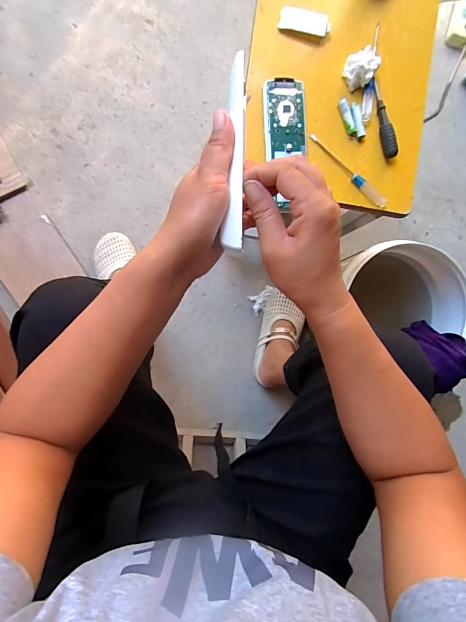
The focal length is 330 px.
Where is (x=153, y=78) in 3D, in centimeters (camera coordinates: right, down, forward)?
(-19.5, -57.0, 81.9)

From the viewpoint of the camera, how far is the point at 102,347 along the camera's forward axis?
27.4 cm

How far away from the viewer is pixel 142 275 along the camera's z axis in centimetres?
26.7

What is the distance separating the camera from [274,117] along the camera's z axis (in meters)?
0.40

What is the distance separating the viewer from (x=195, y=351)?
0.83m

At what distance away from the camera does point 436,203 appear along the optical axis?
34.56 inches

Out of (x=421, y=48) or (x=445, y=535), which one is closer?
(x=445, y=535)

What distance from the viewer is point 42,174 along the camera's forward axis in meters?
0.79

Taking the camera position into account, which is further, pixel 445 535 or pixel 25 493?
pixel 445 535

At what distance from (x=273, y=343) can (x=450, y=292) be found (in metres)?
0.38

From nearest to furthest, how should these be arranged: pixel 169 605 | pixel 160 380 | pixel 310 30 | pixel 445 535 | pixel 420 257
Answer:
pixel 169 605
pixel 445 535
pixel 310 30
pixel 420 257
pixel 160 380

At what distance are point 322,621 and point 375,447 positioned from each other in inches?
5.74

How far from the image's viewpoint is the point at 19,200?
0.78 metres

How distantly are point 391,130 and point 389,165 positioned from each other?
0.130ft

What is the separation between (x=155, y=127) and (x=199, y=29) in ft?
0.90

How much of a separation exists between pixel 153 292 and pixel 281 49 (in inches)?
14.01

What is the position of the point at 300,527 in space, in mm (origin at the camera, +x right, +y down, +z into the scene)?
(82, 264, 409)

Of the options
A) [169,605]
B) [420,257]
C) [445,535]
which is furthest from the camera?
[420,257]

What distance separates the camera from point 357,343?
11.10 inches

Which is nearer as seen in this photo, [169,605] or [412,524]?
[169,605]

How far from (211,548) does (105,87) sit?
0.95 meters

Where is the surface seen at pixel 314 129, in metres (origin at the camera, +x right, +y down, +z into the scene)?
(0.101, -0.226, 0.416)

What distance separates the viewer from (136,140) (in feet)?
2.68
